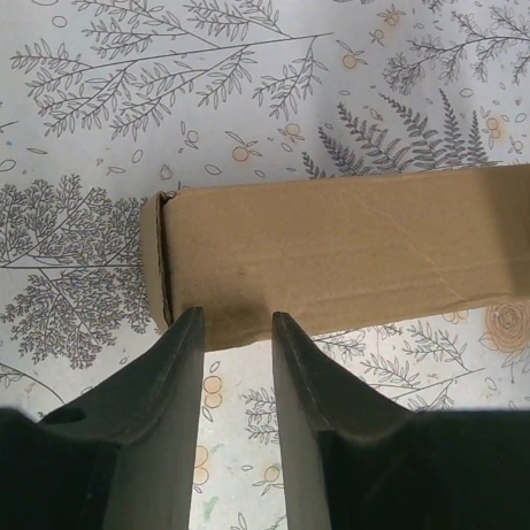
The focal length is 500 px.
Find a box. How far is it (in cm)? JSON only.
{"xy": [354, 253], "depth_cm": 16.9}
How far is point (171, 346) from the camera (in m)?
0.113
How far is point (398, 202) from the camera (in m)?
0.175
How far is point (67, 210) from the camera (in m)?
0.233
